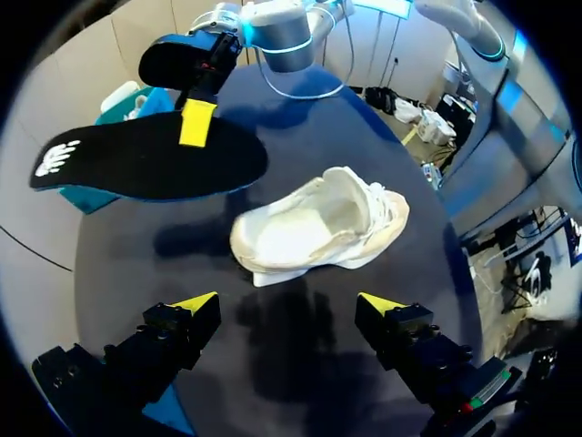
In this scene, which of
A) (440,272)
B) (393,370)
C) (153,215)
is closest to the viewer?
(393,370)

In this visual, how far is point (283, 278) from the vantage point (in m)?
0.275

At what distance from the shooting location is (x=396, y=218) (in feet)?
0.849

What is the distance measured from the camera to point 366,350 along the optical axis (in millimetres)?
235

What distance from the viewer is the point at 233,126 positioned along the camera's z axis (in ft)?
0.534

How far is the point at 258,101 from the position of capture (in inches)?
19.70

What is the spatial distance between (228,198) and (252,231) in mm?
168

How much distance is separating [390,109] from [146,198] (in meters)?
2.430

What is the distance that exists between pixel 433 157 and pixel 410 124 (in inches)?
21.38

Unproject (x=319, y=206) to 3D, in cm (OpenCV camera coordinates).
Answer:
(4.4, -2.4, 27.2)

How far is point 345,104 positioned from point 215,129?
1.700ft

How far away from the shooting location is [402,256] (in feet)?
0.987

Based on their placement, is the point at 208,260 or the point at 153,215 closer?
the point at 208,260

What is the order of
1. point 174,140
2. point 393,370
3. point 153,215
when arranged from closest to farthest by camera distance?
point 174,140
point 393,370
point 153,215

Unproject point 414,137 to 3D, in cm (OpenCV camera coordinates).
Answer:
(136.5, -92.7, 162.2)

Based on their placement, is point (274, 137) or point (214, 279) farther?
point (274, 137)

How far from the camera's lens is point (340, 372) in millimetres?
221

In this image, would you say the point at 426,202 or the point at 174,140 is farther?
the point at 426,202

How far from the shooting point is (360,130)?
1.453ft

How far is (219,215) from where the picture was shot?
0.332 metres

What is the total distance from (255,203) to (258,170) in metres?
0.181

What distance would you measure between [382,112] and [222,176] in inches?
93.71

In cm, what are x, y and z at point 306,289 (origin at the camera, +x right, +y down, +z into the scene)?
(2.6, 10.2, 27.9)
